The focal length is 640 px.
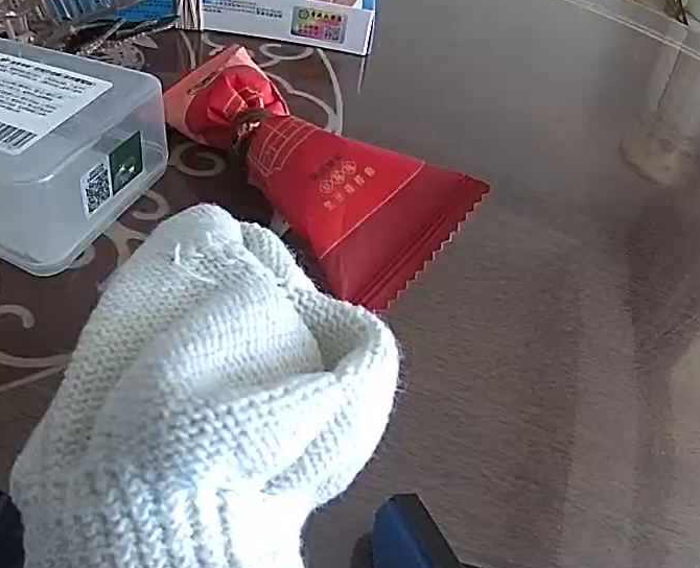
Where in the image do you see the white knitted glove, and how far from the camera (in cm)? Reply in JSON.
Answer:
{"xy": [203, 489], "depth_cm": 7.6}

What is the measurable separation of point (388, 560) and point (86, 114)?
0.129 metres

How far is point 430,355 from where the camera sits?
0.525 feet

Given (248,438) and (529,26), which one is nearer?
(248,438)

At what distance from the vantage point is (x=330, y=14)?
10.09 inches

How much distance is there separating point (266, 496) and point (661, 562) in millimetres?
107

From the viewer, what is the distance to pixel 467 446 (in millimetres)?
144

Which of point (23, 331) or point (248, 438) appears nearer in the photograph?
point (248, 438)

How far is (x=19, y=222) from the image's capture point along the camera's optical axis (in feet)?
0.476

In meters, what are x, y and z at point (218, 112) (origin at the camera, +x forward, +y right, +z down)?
(0.186, -0.038, -0.053)

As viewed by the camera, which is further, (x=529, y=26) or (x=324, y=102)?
(x=529, y=26)

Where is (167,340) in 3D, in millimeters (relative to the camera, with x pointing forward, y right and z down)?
(90, -26, 8)

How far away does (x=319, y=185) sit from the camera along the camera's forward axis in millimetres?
153

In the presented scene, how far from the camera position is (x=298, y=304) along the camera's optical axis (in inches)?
4.23

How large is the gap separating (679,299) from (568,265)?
0.045 m

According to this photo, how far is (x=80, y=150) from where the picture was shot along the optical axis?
0.471 feet

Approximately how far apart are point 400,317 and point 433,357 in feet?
0.046

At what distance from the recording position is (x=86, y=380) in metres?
0.090
